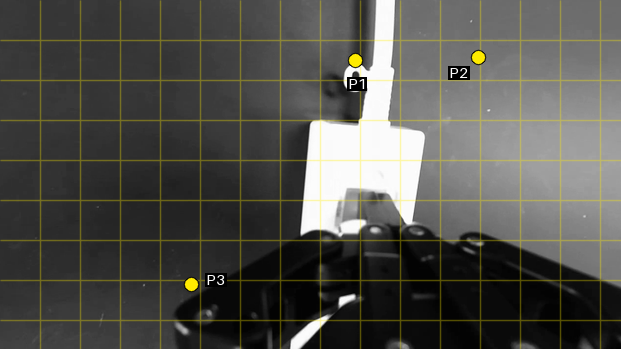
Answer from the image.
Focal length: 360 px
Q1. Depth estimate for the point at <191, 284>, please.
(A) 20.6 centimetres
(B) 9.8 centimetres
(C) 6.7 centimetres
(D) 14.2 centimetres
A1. (A)

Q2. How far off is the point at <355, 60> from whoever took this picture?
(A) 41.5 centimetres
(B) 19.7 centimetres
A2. (B)

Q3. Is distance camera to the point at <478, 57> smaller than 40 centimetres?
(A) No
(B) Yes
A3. (B)

